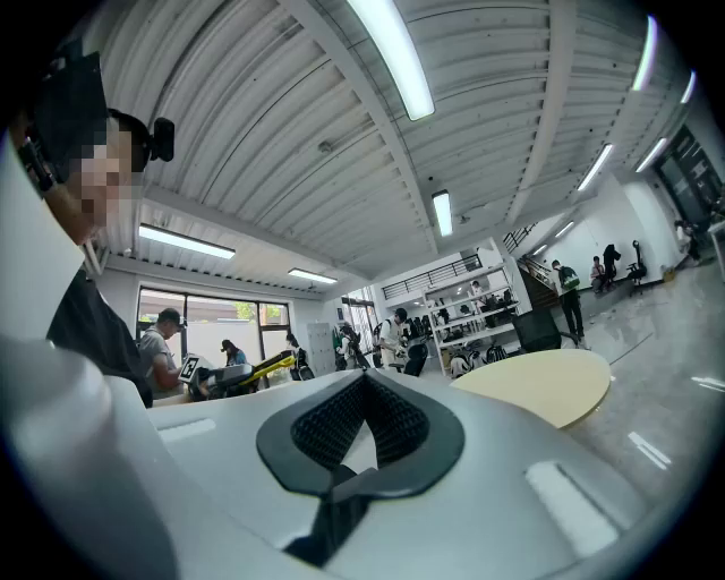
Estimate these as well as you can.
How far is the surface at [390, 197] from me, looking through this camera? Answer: It's about 2.12 metres away.
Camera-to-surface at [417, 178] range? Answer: 1.85 metres.
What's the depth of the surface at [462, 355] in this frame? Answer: 2.88 metres from the camera.
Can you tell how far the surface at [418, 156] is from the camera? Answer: About 1.53 metres.
